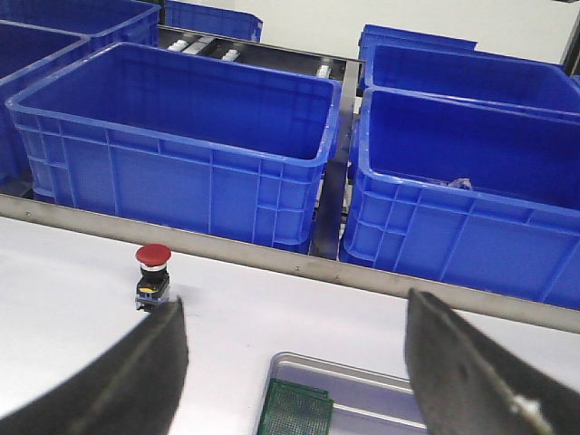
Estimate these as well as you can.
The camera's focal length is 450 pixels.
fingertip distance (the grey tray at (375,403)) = 389 mm
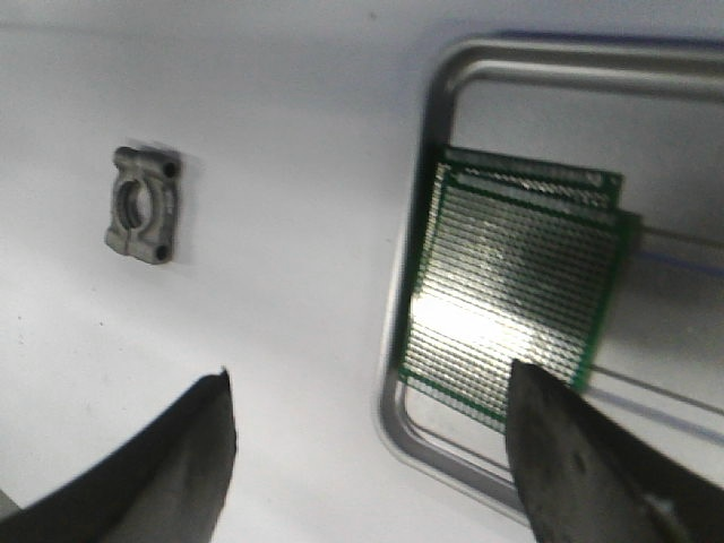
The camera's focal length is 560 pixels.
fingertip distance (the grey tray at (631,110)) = 113 mm
